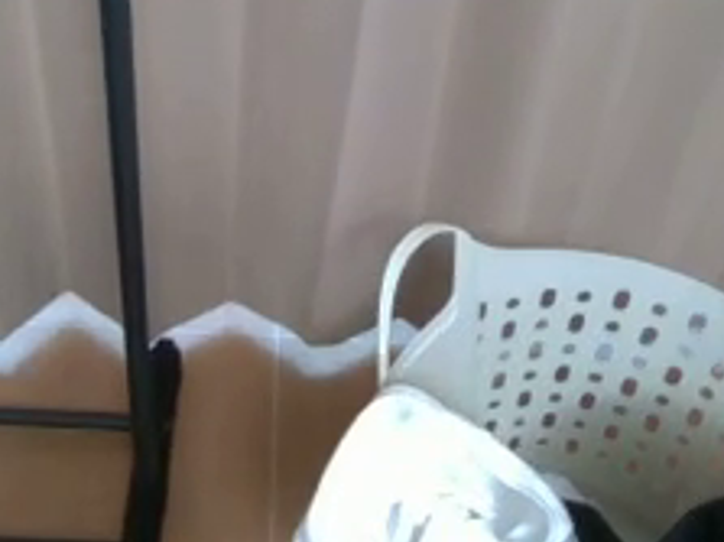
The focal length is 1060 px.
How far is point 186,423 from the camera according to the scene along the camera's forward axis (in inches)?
48.50

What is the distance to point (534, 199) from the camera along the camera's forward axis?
45.54 inches

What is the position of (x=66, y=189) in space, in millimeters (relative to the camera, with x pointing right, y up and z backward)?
(-335, 92, -1173)

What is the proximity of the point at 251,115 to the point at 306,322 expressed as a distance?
280 millimetres

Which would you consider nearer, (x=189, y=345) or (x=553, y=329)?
(x=553, y=329)

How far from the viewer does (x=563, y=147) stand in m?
1.11

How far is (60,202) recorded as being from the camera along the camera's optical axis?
3.909 ft

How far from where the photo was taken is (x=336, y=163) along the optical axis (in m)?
1.10

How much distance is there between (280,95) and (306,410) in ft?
1.30

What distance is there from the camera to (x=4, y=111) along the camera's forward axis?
106.2 cm

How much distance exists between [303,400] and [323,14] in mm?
492

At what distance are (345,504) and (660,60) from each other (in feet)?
1.84

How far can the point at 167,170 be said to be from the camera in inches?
43.70

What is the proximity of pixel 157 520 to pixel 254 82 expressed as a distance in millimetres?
472

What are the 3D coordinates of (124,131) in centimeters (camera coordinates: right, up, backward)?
(-17.9, 10.6, -78.6)

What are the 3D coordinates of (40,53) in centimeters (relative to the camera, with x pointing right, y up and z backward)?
(-32.8, 22.2, -104.7)

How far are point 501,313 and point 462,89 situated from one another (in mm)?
238

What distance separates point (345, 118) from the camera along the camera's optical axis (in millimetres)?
1056

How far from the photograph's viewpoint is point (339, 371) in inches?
52.00
